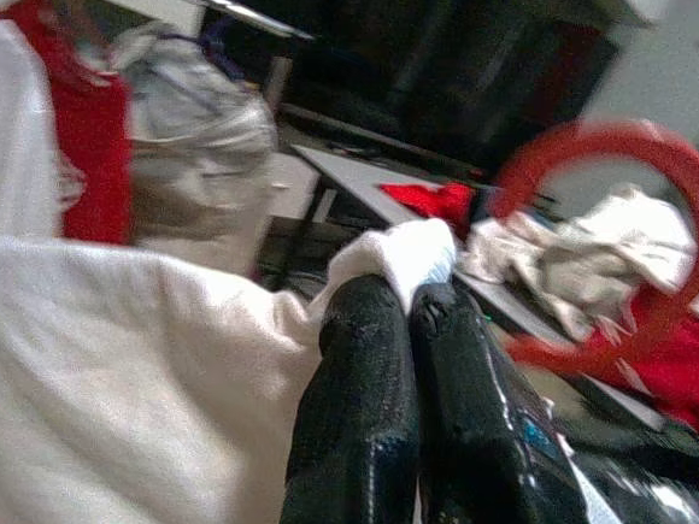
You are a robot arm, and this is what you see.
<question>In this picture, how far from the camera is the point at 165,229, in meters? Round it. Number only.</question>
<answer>0.90</answer>
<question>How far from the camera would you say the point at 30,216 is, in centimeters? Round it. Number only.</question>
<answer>63</answer>
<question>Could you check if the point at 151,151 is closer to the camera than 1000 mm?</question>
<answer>Yep.</answer>
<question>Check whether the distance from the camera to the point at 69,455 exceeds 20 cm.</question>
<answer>Nope.</answer>
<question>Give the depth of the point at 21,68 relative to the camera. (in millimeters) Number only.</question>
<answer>569</answer>
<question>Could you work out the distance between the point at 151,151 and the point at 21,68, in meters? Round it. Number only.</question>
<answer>0.22</answer>
